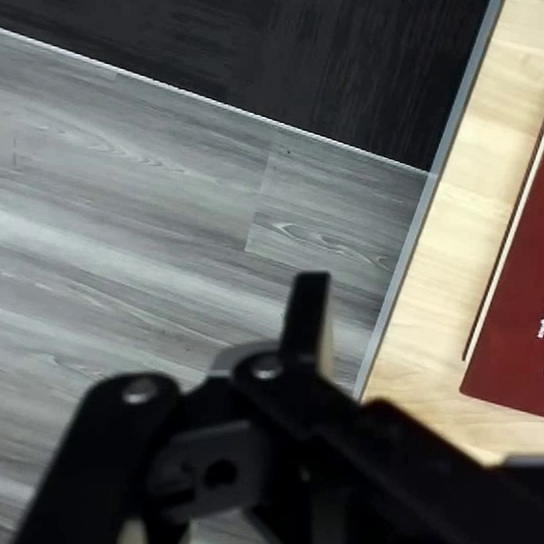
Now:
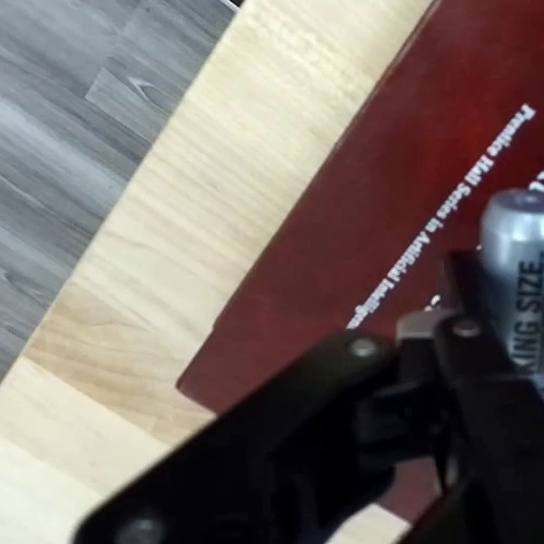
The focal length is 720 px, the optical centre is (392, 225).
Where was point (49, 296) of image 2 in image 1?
hidden
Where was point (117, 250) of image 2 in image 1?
[401, 332]
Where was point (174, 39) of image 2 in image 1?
[299, 183]
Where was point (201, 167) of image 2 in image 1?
[435, 275]
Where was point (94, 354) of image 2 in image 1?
[400, 395]
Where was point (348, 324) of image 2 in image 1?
[539, 332]
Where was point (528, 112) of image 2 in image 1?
out of view
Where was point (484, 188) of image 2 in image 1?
out of view
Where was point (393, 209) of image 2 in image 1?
out of view
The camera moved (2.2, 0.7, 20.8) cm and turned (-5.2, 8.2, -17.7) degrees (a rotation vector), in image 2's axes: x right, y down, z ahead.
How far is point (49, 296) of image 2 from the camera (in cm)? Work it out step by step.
Match in image 1: hidden, so can't triangulate
Depth ≈ 131.8 cm
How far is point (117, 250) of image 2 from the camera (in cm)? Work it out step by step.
Match in image 1: (401, 332)
Lens distortion: small
Without the rotation = (401, 332) rotated by (5.2, -8.2, 17.7) degrees = (276, 249)
Shift in x = 276 - 117 = 159 px
Pixels from centre = 276 - 392 = -116 px
Depth = (focal length · move right - pixels from centre · move ahead) / shift = (720 · 2.2 - (-116) · 20.8) / 159 = (1584 - (-2412.8)) / 159 = 3996.8 / 159 = 25.1 cm
